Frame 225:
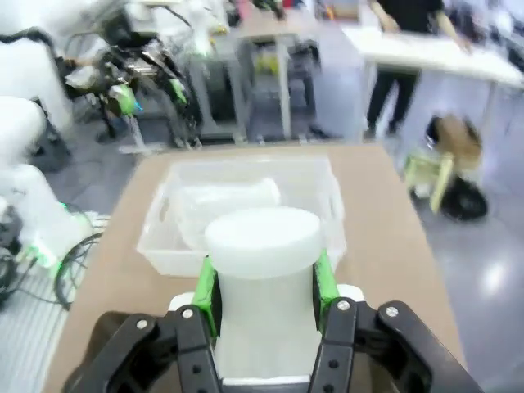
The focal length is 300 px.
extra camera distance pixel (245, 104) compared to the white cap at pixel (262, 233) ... 2.28m
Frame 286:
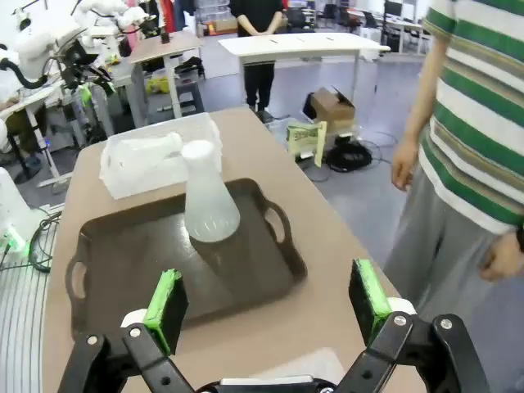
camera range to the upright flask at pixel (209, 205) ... 0.48m
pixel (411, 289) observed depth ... 0.73m
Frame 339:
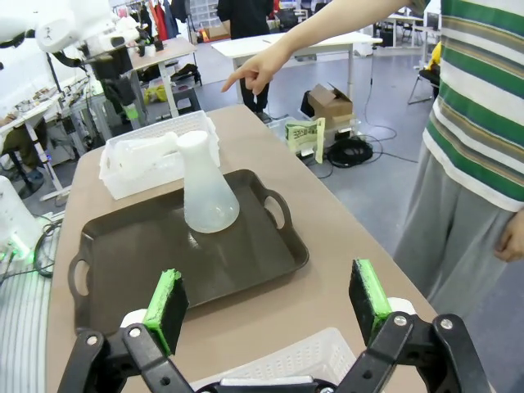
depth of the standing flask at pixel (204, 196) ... 0.48m
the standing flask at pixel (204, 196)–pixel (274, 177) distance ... 0.20m
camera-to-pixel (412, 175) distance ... 1.95m
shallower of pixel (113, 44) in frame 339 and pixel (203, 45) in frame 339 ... Pixel (113, 44) in frame 339
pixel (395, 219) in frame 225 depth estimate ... 0.49m
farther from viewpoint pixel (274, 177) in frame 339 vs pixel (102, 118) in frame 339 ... Pixel (102, 118) in frame 339
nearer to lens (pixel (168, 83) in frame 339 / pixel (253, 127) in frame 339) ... Pixel (253, 127) in frame 339
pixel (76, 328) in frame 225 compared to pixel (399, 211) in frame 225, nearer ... Pixel (76, 328) in frame 225
